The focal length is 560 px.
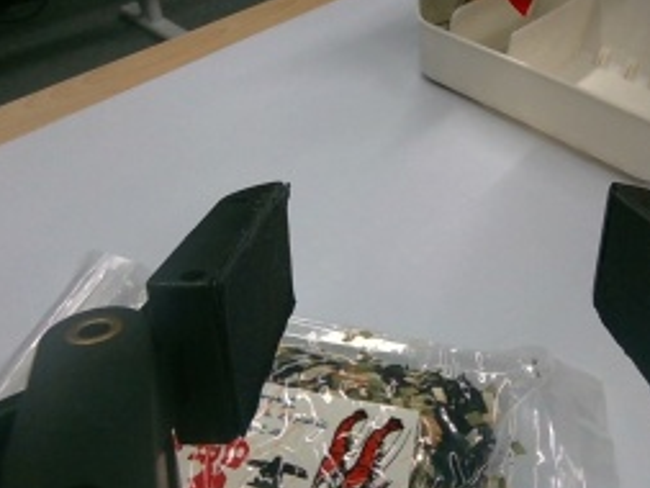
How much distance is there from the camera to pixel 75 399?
6.6 centimetres

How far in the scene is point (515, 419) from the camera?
0.235 metres

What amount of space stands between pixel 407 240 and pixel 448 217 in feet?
0.109

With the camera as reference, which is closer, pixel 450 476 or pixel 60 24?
pixel 450 476

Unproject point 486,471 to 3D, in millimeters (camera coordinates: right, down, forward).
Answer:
(66, 93, 218)

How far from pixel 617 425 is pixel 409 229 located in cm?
15.3

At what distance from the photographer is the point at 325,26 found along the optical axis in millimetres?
506

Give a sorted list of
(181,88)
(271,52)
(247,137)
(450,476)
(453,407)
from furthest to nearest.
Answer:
(271,52)
(181,88)
(247,137)
(453,407)
(450,476)

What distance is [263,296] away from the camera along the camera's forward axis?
3.65 inches

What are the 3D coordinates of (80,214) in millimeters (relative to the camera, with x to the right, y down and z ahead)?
(-138, -17, 346)

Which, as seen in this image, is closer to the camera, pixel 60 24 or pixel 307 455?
pixel 307 455

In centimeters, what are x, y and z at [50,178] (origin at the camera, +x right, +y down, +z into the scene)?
(-16.4, -4.0, 36.9)

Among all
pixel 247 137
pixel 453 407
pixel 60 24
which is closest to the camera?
pixel 453 407

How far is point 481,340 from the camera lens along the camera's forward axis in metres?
0.271

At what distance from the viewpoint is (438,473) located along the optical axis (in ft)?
0.712

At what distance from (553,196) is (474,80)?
11.0cm

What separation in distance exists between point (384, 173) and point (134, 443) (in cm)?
31.7

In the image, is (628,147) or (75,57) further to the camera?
(75,57)

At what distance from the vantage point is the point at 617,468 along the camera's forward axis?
8.81 inches

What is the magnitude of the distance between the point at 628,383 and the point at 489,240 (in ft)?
0.361

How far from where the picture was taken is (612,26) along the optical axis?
42.3 centimetres

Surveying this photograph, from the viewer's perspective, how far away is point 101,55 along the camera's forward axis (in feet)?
5.971

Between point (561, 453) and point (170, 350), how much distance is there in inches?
8.17
